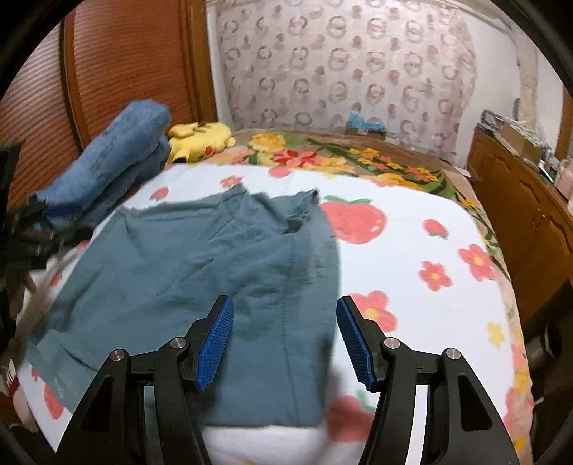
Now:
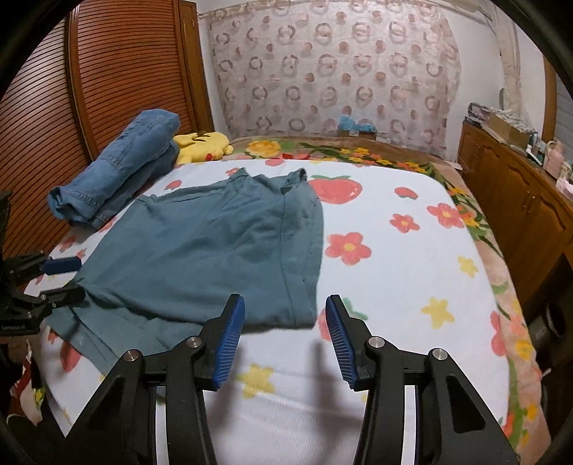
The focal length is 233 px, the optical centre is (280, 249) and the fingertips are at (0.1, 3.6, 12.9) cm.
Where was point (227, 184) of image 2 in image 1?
[220, 204]
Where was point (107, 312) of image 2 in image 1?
[82, 367]
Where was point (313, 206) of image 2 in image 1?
[327, 247]
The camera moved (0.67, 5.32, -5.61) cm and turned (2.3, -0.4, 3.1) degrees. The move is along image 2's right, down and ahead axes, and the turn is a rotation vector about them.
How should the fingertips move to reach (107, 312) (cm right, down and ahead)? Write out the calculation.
Same point in image 1: (82, 367)
Lens distortion: too large to triangulate
Depth by eye ≈ 16.7 cm
Right of the camera ≈ -16.2 cm
Down from the camera ≈ 5.8 cm
From the fingertips = (right, down, depth) - fingertips = (-16.2, 5.8, 16.7) - (0.1, 3.6, 12.9) = (-16.3, 2.2, 3.8) cm
Between the fingers? no
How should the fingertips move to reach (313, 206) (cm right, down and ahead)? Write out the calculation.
Same point in image 1: (327, 247)
Lens distortion: small
Corrected for the turn = (327, 247) rotated by (-2.3, 0.4, -3.1) degrees = (329, 254)
Disparity in y = 254 - 206 = 48 px
Pixels from centre = 254 - 249 = 5 px
Depth = (focal length · move down - pixels from centre · move ahead) / disparity = (233 · 5.32 - 5 · (-5.61)) / 48 = (1239.56 - (-28.05)) / 48 = 1267.61 / 48 = 26.4 cm
Right of the camera ≈ 3.8 cm
Down from the camera ≈ -5.1 cm
From the fingertips = (right, down, depth) - fingertips = (3.8, -5.1, 26.4) - (0.1, 3.6, 12.9) = (3.7, -8.7, 13.5) cm
Between the fingers? no
